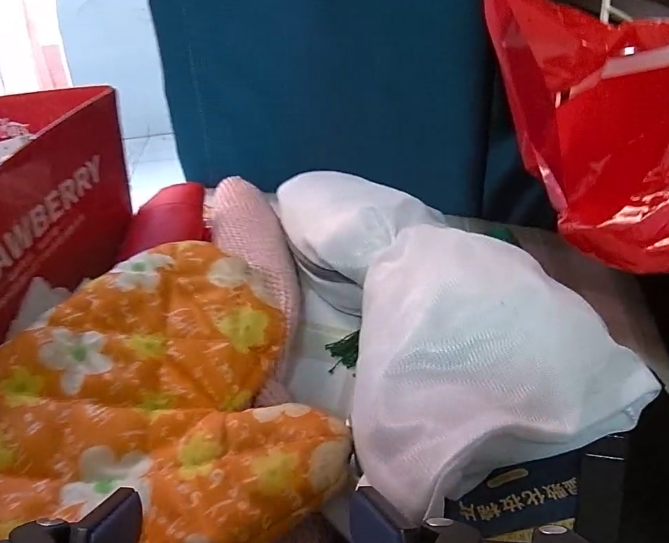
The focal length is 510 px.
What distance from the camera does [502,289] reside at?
0.662 ft

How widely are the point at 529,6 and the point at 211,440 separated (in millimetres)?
235

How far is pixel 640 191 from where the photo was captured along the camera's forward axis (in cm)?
19.9

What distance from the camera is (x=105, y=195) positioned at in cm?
32.3

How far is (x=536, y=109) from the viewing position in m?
0.228

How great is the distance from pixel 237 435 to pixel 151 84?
2.075 metres

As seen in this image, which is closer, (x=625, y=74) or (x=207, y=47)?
(x=625, y=74)

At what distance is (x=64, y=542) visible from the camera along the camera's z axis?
0.075 m

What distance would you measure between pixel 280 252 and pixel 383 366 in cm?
15.2

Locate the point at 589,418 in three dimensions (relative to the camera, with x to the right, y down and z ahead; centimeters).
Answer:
(9.9, 5.0, 17.4)

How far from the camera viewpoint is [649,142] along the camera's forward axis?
193 mm

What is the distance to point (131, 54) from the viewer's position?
185.4 cm

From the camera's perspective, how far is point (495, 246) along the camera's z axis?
0.731 ft

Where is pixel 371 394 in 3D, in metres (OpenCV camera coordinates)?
(0.014, 0.045, 0.190)

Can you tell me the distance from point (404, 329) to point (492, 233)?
0.268 m

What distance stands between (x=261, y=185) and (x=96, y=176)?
0.702ft

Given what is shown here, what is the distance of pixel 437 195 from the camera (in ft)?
1.518

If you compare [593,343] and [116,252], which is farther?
[116,252]

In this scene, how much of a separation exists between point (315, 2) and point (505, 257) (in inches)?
10.87

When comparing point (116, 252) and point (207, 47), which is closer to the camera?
point (116, 252)

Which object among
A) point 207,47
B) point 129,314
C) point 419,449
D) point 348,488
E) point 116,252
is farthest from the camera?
point 207,47

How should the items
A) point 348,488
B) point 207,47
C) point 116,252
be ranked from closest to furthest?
1. point 348,488
2. point 116,252
3. point 207,47

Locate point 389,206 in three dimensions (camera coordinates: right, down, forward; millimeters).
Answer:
(33, -39, 304)
